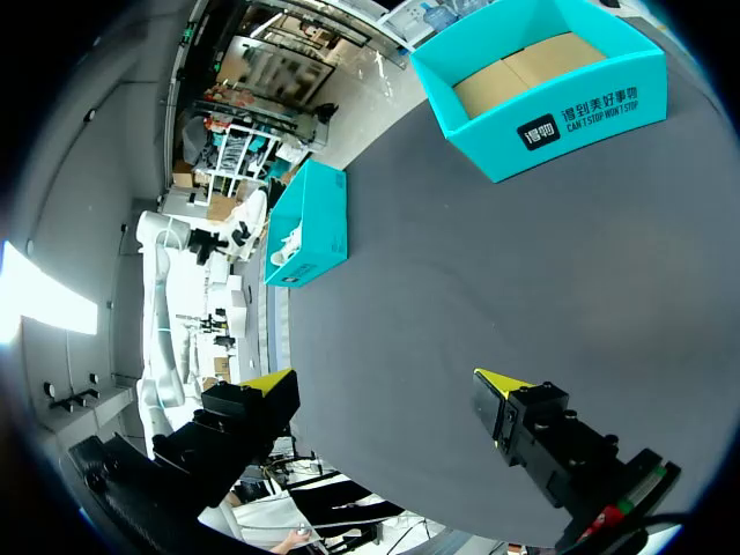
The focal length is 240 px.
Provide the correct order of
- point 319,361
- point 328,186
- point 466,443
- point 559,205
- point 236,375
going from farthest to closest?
point 236,375, point 319,361, point 328,186, point 466,443, point 559,205

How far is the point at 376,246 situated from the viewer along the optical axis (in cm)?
55.9

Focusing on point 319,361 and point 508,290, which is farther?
point 319,361

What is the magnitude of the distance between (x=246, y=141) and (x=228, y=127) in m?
0.393

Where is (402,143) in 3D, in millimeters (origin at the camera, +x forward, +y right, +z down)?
(523, 41, -345)

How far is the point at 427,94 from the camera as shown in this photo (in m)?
0.281

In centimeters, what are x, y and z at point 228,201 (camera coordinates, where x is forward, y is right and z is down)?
(231.9, -187.0, -98.4)

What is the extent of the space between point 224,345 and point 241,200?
7.820 feet

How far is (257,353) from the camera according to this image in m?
1.456

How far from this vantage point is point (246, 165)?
3.160 metres

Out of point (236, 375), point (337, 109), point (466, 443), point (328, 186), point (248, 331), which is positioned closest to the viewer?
point (466, 443)

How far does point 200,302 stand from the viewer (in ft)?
10.934

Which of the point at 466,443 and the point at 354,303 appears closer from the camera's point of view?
the point at 466,443

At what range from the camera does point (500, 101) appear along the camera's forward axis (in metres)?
0.325

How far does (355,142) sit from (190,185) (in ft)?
12.254

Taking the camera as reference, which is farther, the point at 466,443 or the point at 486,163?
the point at 466,443

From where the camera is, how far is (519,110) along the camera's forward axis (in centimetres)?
19.3

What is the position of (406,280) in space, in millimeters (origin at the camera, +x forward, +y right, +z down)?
(479, 40, -9)

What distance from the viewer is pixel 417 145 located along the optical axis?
484mm

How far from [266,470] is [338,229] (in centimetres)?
225.3

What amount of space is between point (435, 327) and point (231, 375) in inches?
181.38

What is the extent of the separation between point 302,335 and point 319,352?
0.490 feet

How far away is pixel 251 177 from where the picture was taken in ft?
11.178
